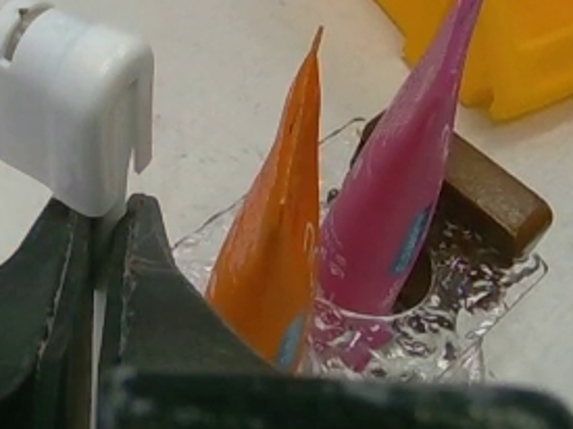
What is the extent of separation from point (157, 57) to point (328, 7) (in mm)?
95

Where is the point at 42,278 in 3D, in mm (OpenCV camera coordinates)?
(-29, 8, 97)

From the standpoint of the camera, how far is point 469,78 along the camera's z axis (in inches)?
14.62

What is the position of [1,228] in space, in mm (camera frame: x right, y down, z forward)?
(-113, 6, 315)

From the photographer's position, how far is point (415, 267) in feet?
0.836

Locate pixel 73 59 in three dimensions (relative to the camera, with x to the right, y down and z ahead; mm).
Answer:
(-28, -20, 104)

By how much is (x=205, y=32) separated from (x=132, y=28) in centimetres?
3.6

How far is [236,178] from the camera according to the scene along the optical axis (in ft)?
1.143

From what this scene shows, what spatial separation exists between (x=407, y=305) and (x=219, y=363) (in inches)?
7.04

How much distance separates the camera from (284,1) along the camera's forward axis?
1.362 ft

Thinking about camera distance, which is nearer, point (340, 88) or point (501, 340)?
point (501, 340)

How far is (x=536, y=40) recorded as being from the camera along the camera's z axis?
0.355 meters

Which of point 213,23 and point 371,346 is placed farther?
point 213,23

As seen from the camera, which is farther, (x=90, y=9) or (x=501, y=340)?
(x=90, y=9)

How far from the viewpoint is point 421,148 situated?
0.638 feet

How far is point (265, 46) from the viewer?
395 millimetres

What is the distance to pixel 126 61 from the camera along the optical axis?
10.5 centimetres

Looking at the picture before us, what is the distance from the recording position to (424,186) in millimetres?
208

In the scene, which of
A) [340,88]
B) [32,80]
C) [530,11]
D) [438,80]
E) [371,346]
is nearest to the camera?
[32,80]

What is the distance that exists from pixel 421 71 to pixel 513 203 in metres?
0.086

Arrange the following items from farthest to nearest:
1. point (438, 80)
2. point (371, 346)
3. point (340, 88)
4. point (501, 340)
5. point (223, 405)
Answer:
point (340, 88), point (501, 340), point (371, 346), point (438, 80), point (223, 405)

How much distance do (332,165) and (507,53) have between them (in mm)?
83
